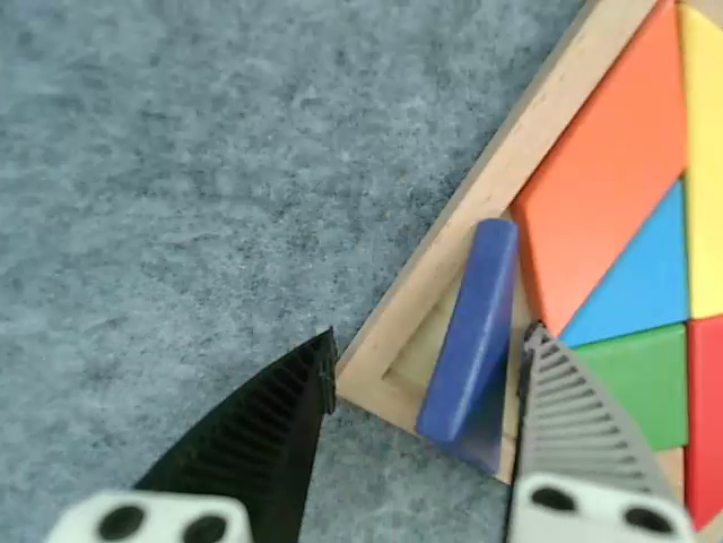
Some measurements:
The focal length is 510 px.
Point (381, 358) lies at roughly 0.122 meters from the camera.
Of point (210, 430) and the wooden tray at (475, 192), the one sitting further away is the wooden tray at (475, 192).
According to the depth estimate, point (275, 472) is 0.087 meters from the camera.
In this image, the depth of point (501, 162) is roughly 0.111 meters.
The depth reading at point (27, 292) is 0.127 meters.
